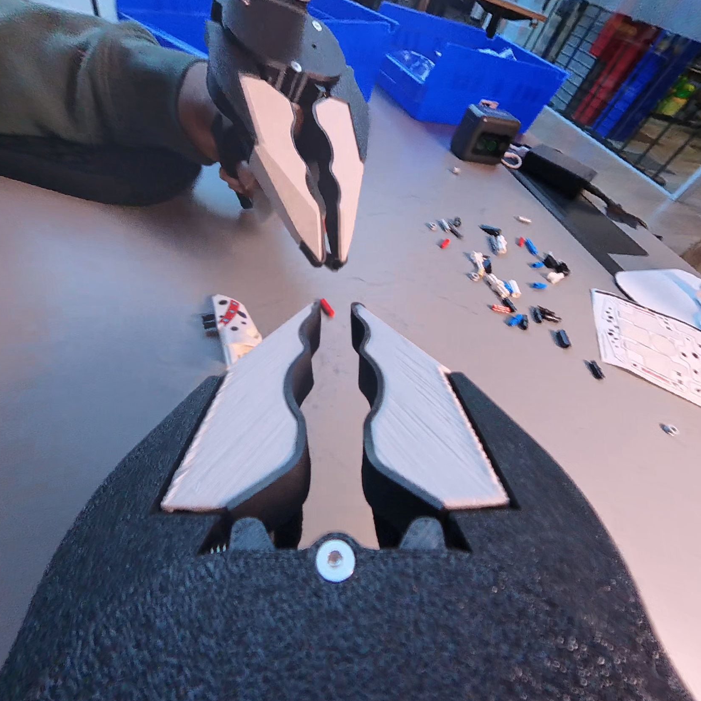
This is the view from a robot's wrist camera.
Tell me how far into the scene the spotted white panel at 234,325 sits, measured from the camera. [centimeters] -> 20.2
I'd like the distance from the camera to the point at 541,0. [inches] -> 168.1
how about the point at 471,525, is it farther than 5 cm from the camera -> Yes
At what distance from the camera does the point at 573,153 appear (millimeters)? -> 3294
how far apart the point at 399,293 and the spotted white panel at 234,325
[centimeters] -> 13.9
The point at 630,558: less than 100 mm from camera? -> No
